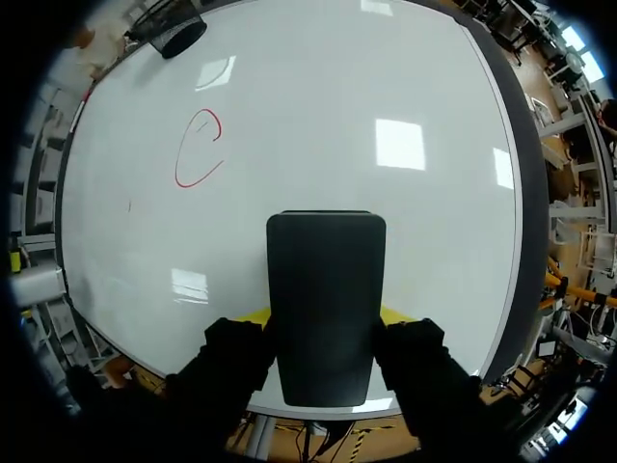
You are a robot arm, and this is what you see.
does the spot at (157, 186) exceed 90 millimeters in distance from the camera yes
Camera distance of the eraser seen at (326, 289)? approx. 80 millimeters
Is the spot at (380, 101) nearer than 200 millimeters to the camera or not? yes
What's the distance from my viewpoint to the spot at (170, 346)? approx. 165 millimeters
Estimate the distance from the camera to the spot at (469, 287). approx. 152 millimeters
The spot at (170, 346) from the eraser seen at (326, 289), distance? approx. 234 millimeters
Need the closer of the spot at (286, 259) and the spot at (484, 314) to the camera. the spot at (286, 259)
Could you estimate how far the spot at (483, 282) is from the camera? approx. 151 millimeters
